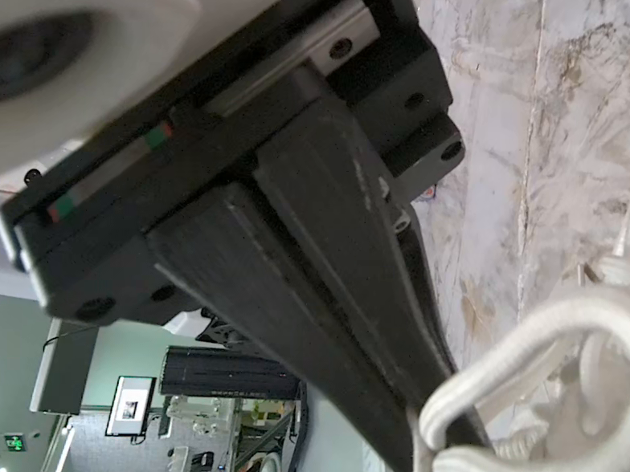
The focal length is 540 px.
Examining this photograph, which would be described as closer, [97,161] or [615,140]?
[97,161]

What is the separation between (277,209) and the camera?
113mm

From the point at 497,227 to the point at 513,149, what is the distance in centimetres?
4.3

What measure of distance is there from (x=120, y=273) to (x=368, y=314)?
0.05 metres

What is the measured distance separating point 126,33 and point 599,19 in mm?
225

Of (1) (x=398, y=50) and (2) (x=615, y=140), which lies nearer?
(1) (x=398, y=50)

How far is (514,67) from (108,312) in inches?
10.14

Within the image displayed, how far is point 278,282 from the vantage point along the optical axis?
11.2 centimetres

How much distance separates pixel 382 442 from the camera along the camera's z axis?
0.11 metres

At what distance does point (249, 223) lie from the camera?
113mm

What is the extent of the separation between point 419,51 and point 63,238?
84 millimetres

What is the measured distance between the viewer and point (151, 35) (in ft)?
0.22

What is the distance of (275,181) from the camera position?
0.11m

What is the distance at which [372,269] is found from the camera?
10.9 cm

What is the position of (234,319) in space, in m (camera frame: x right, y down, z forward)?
(-0.014, 0.015, 0.115)

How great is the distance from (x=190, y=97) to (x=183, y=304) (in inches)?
1.93

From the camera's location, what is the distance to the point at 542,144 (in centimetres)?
25.6

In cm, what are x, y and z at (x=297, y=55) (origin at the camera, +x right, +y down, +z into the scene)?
(-0.2, -3.8, 12.5)

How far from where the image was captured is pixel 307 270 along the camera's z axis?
11.4cm

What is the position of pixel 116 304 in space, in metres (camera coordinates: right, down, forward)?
(-0.040, 0.014, 0.135)
